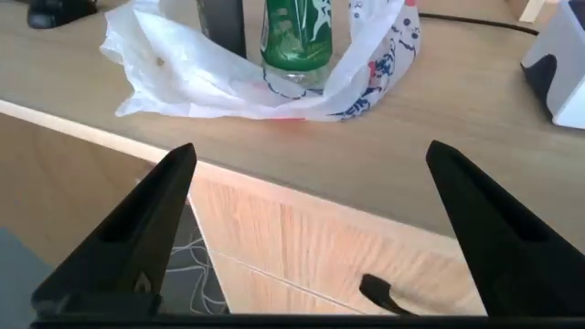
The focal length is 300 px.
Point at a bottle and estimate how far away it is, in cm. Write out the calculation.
Location: (295, 45)
Edge pixels: (260, 45), (332, 45)
Apparent size = 332 - 260 = 72 px
Real size ≈ 6.8 cm
Depth = focal length · real size / apparent size = 300 · 6.8 / 72 = 28.3 cm
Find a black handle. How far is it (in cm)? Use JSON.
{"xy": [375, 287], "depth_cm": 23.4}
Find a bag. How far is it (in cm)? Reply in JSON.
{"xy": [194, 81], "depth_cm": 22.8}
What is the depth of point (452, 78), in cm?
30.2
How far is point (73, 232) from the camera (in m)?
1.020
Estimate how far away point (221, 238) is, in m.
0.312
